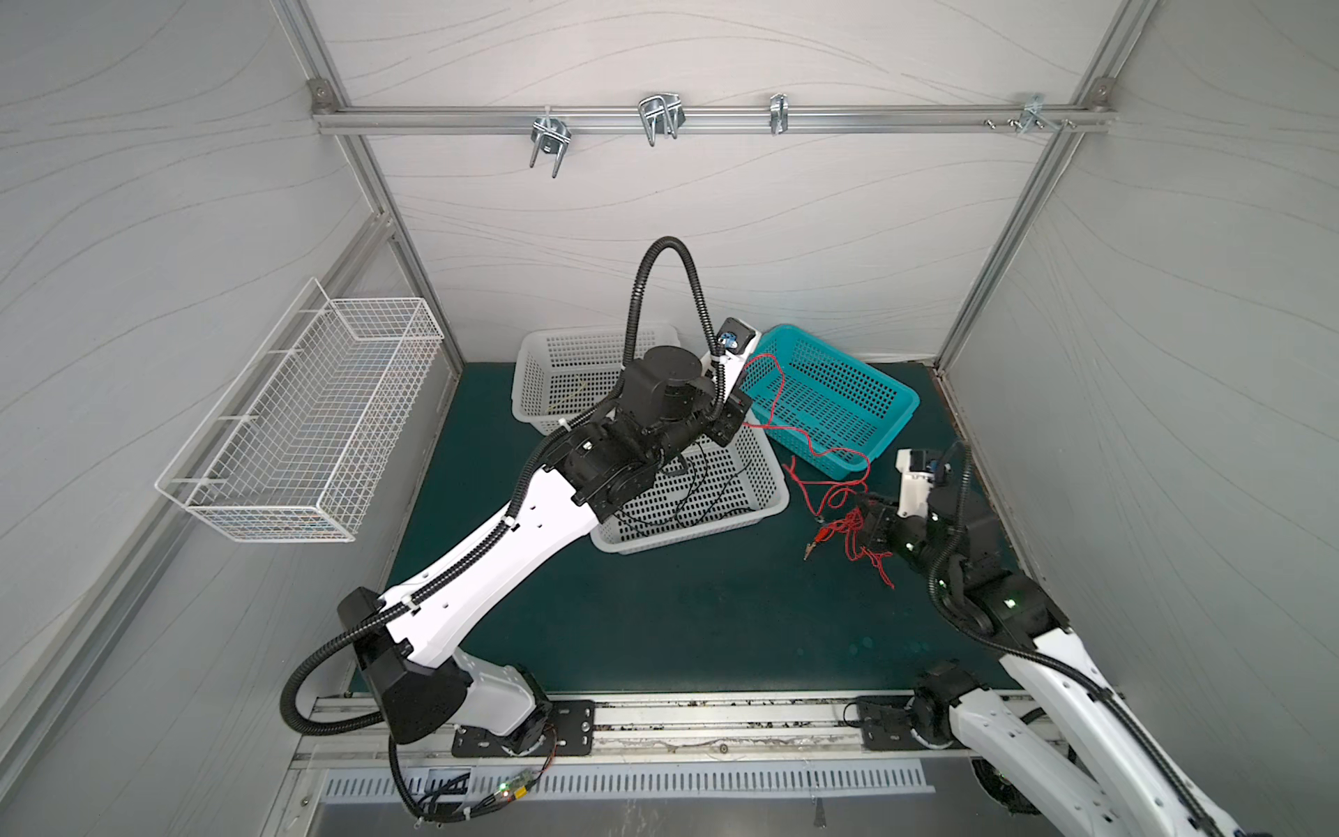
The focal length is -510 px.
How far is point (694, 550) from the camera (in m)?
0.930
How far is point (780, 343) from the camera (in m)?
1.186
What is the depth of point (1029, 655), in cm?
48.2
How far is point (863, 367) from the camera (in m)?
1.114
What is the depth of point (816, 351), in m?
1.160
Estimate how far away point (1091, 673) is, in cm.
48.4
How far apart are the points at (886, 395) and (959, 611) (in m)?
0.610
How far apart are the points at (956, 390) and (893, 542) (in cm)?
74.8
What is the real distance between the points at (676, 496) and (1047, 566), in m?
0.705
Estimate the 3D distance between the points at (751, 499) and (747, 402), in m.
0.475
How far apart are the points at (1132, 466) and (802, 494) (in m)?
0.486
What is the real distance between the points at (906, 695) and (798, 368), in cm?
69.2
